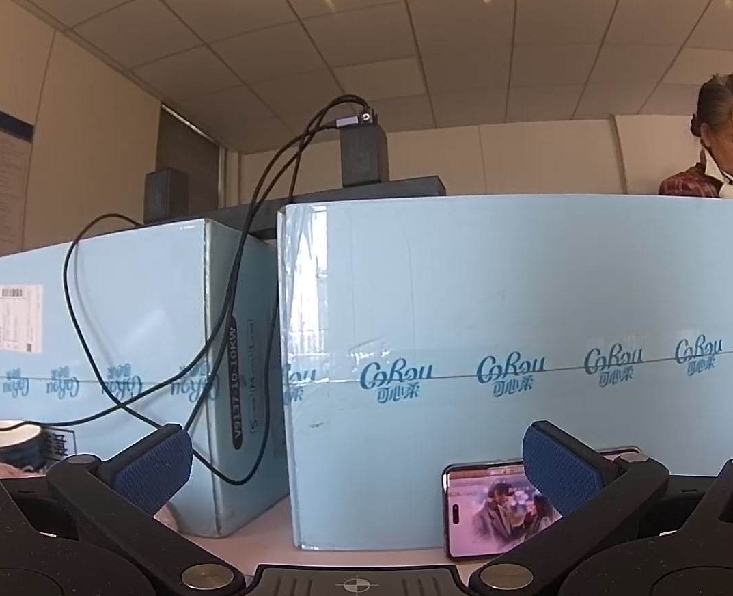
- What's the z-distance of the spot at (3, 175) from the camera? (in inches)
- About 77.7 in.
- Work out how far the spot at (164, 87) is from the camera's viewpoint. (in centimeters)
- 315.6 cm or so.
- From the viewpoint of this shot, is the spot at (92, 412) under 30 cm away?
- No.
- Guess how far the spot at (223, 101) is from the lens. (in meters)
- Approximately 3.504 m.
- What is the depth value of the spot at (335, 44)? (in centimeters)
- It's 285.3 cm away.
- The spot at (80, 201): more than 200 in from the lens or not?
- No.
